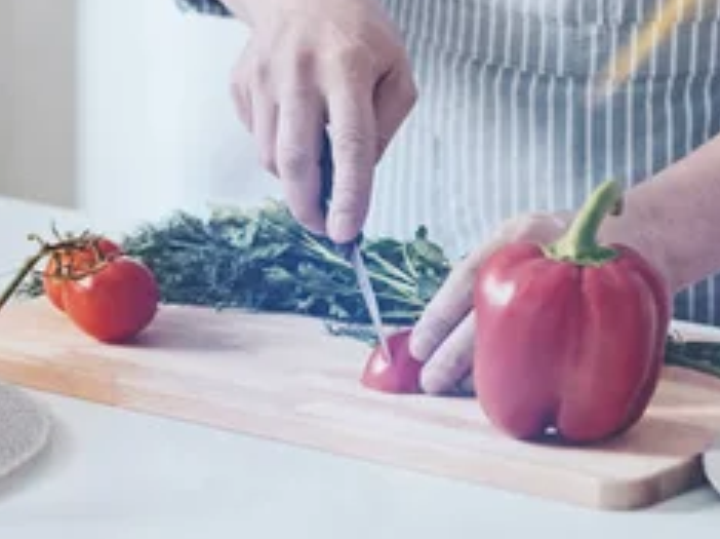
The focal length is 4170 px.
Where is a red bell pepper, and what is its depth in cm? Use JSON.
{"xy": [570, 334], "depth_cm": 182.4}
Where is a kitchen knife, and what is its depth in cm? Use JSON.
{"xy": [355, 257], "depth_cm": 199.6}
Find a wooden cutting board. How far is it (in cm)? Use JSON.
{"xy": [333, 398], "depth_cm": 190.7}
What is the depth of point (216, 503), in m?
1.81
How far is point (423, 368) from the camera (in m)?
1.92
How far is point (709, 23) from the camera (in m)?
2.32
